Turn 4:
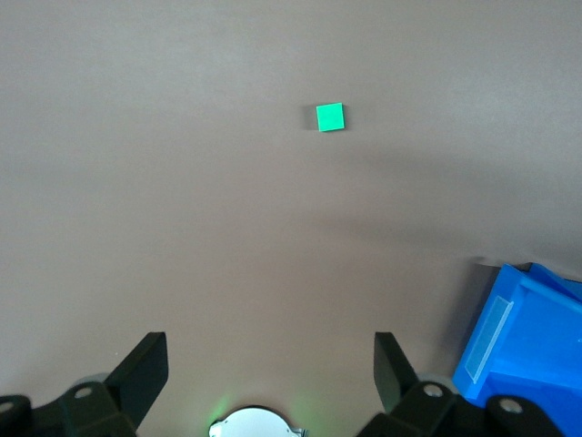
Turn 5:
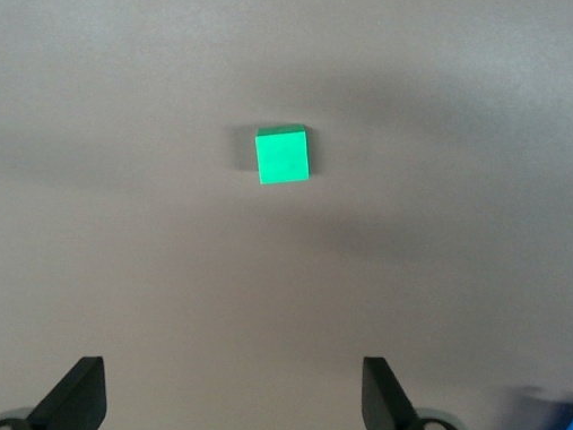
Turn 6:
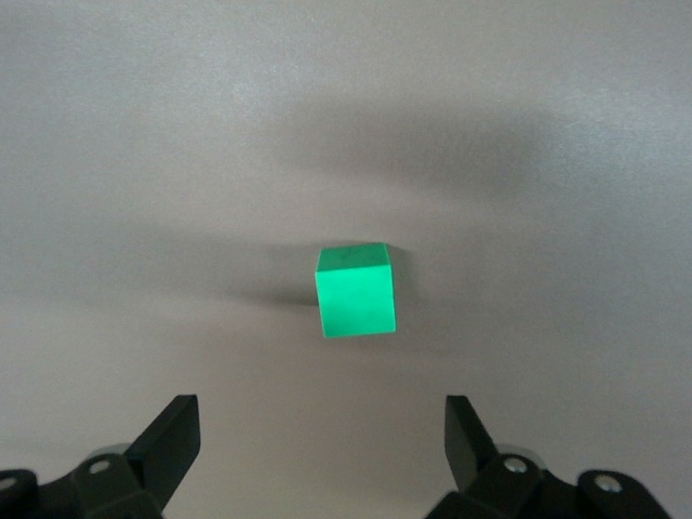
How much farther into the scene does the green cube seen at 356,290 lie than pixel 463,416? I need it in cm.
5.7
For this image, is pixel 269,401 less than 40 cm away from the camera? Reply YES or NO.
YES
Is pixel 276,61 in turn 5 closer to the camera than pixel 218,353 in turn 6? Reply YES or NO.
NO
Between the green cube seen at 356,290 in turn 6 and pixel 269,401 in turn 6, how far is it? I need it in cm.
11.5
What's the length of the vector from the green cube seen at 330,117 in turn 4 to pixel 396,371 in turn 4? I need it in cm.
42.8
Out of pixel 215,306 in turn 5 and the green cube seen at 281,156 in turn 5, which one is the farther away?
pixel 215,306 in turn 5
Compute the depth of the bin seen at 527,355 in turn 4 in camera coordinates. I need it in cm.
62.5
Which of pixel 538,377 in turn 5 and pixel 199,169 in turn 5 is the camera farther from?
pixel 538,377 in turn 5
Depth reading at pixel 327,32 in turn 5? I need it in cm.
31.4
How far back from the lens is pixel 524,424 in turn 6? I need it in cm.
26.1
